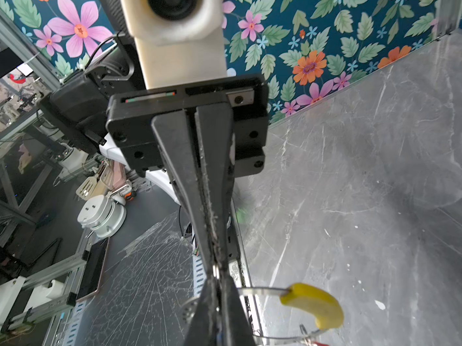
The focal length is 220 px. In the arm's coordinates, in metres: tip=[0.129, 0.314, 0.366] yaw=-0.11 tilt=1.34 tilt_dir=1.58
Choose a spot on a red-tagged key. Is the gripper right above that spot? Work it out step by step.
Red-tagged key: at (324, 345)
Going straight down, the gripper lands: below the image
Gap right in the image ~ 0.009 m
Gap up in the image ~ 0.035 m
Image right, in the arm's axes = (cos(yaw), sin(yaw)) = (cos(-0.11), sin(-0.11)) = (0.994, -0.110)
Image up, in the arm's axes = (-sin(yaw), cos(yaw)) = (0.110, 0.994)
Move = gap right * image right + gap up * image up = 0.009 * (0.994, -0.110) + 0.035 * (0.110, 0.994) = (0.013, 0.034) m
New position = tip + move = (0.129, 0.314) + (0.013, 0.034) = (0.142, 0.348) m
Length of the move = sqrt(0.013**2 + 0.034**2) = 0.036 m
Lined up (within 0.02 m)? 0.036 >= 0.02, so no
